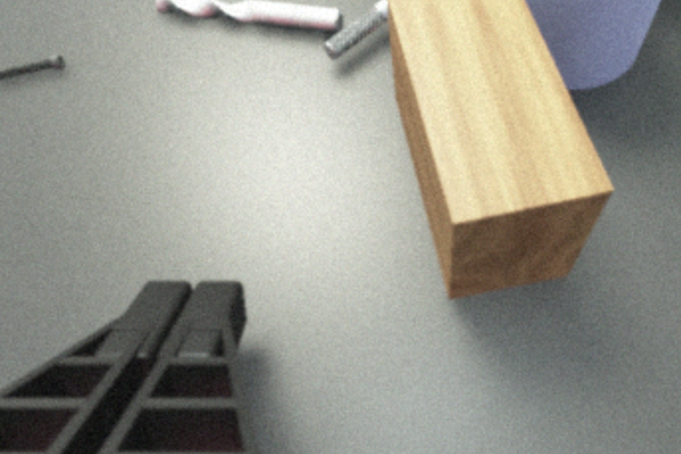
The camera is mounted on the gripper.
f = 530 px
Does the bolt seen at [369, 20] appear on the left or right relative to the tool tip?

right

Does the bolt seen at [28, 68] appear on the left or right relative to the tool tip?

left

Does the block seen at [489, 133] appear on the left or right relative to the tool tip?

right

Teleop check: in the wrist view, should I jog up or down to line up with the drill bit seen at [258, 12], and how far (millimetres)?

58 mm up

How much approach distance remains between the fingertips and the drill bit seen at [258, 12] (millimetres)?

~86 mm

